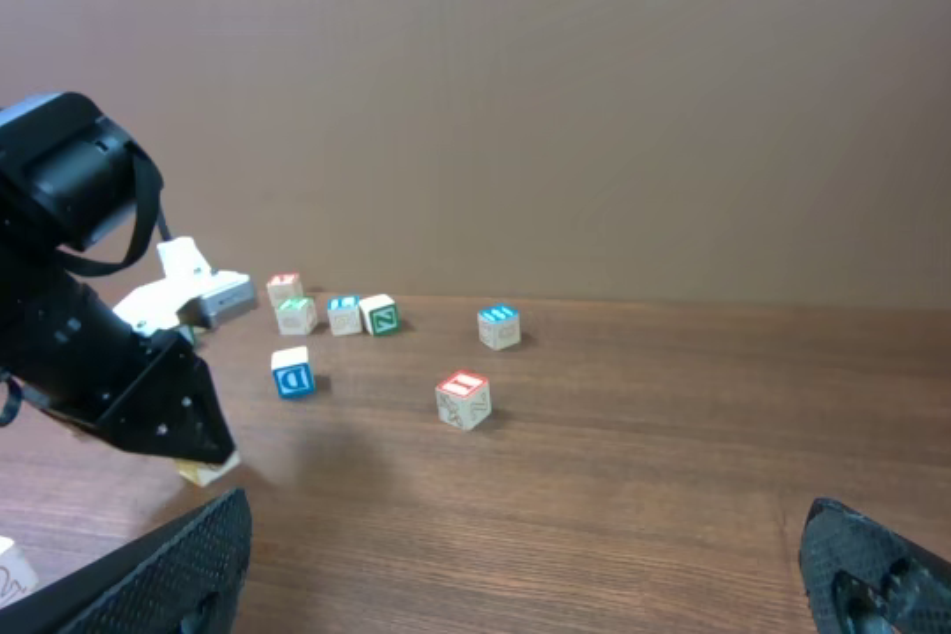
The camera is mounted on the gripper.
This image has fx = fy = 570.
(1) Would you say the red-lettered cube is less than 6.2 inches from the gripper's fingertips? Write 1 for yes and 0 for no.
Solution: 0
